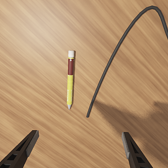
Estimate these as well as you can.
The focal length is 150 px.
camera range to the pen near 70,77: 9.6 inches.
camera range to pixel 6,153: 12.4 inches.
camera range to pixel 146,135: 11.2 inches.
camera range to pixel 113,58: 9.2 inches.
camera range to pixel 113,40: 9.0 inches.
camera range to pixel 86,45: 9.2 inches.
